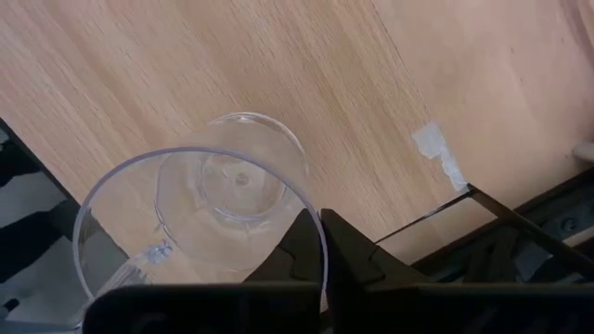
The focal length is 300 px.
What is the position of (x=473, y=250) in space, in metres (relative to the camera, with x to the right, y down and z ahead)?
(0.127, 0.058, 0.215)

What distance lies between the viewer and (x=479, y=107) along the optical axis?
0.665 feet

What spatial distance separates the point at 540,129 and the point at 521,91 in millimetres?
32

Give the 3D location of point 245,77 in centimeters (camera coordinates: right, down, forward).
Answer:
(-2.7, -4.9, 16.1)

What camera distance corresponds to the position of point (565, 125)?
0.674 ft

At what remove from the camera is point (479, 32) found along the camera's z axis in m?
0.19

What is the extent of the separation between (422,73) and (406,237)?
117 millimetres

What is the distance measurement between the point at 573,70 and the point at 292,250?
234mm

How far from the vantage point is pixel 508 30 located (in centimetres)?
18.9

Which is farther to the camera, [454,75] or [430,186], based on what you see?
[454,75]

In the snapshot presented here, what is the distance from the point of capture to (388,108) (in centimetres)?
15.9

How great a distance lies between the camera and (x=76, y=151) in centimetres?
17.8

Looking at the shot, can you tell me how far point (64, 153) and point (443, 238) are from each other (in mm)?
260

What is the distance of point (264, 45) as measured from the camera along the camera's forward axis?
0.16m

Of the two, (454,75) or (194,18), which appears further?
(454,75)

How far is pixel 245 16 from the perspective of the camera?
0.15 metres

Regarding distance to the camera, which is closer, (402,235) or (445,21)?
(445,21)
